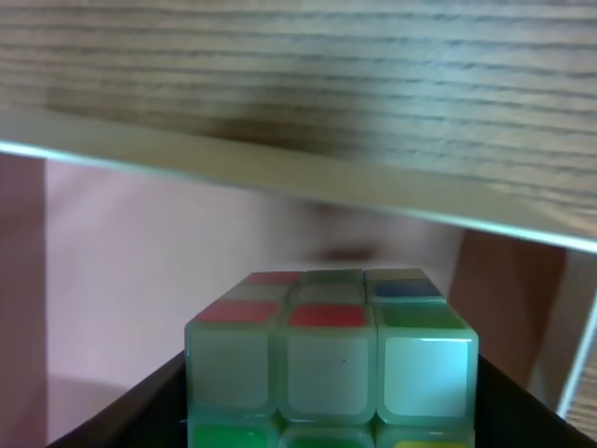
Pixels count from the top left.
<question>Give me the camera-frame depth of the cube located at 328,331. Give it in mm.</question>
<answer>76 mm</answer>
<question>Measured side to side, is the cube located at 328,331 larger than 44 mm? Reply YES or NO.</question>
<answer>NO</answer>
